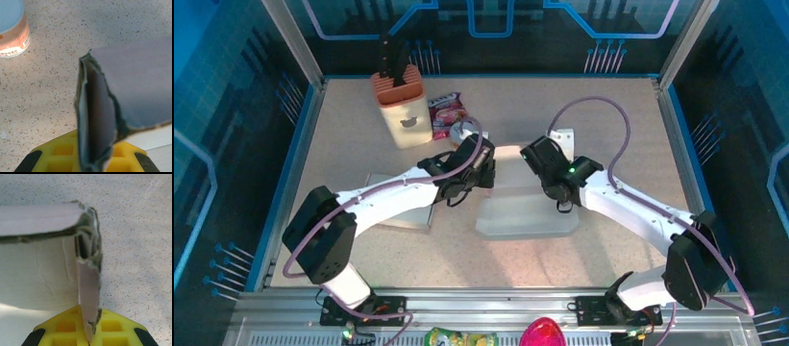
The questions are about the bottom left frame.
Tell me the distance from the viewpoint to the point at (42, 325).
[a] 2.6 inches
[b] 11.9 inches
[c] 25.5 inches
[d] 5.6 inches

[a]

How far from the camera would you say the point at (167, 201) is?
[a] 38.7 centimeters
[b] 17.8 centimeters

[a]

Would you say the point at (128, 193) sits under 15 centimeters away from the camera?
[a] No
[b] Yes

[a]

